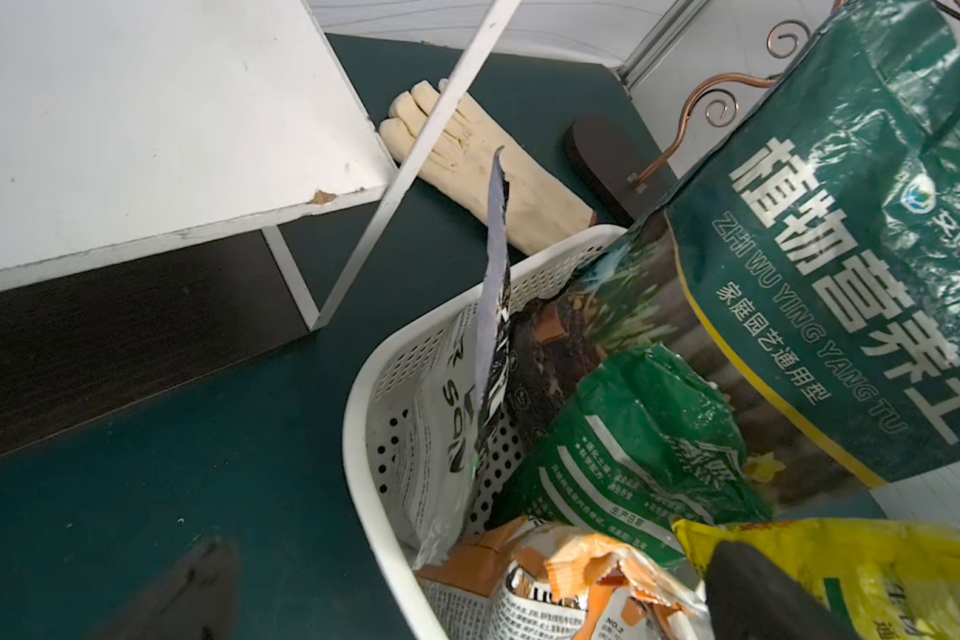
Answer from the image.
The basket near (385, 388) vs the bag near (868, 271), closer to tool tip?
basket
